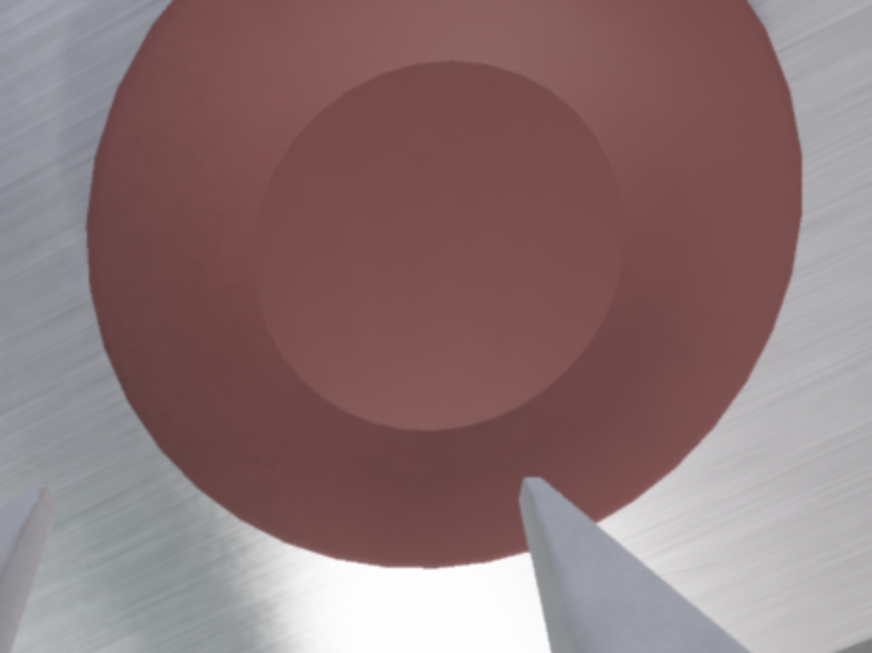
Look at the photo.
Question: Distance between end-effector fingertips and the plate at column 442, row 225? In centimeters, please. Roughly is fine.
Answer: 12

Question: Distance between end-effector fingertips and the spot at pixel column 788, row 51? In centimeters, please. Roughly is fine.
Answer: 19

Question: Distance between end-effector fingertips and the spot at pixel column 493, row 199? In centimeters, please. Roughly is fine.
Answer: 12

